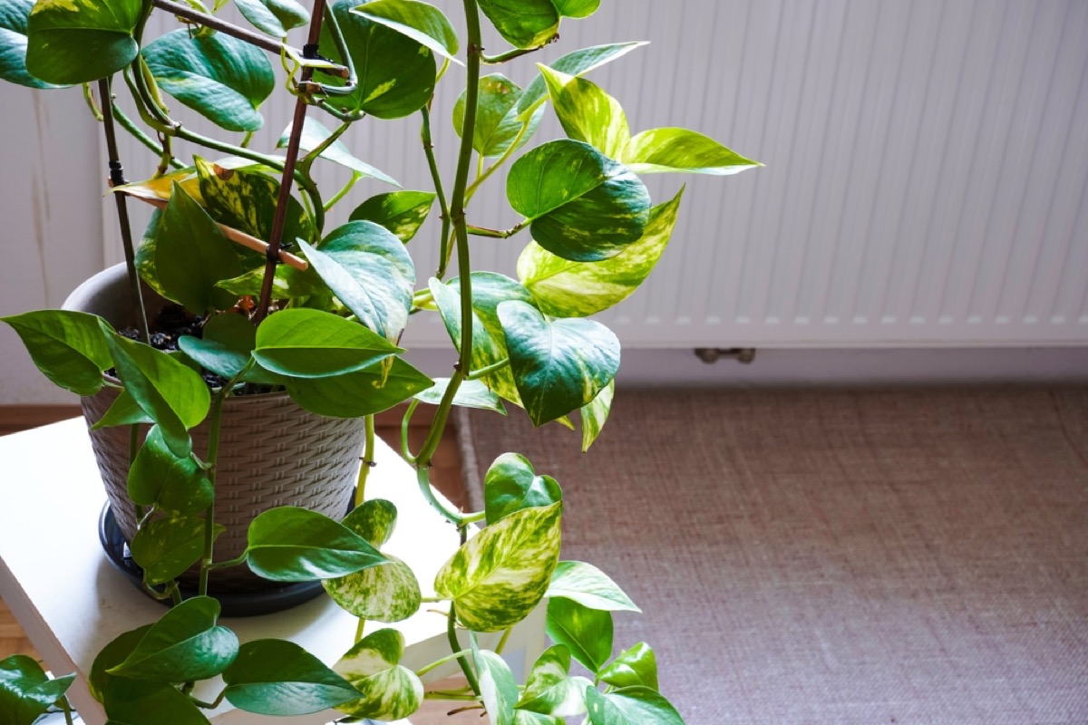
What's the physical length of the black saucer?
16.2 cm or so.
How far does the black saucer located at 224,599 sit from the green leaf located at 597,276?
Best guess: 37.1 cm.
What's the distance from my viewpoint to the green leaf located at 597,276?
Estimated at 111.4 cm.
